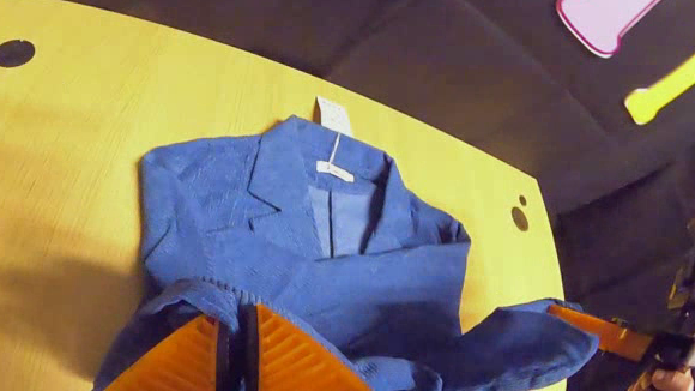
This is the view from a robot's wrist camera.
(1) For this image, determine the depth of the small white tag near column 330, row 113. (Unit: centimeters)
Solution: 53.4 centimeters
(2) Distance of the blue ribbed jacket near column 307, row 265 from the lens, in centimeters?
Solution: 39.0 centimeters
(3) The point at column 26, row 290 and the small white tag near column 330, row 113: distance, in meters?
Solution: 0.450 meters
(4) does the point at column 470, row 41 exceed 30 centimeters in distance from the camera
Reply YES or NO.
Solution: YES
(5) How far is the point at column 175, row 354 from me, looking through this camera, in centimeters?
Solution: 9.9 centimeters
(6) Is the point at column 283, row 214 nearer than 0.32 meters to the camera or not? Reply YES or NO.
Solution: NO
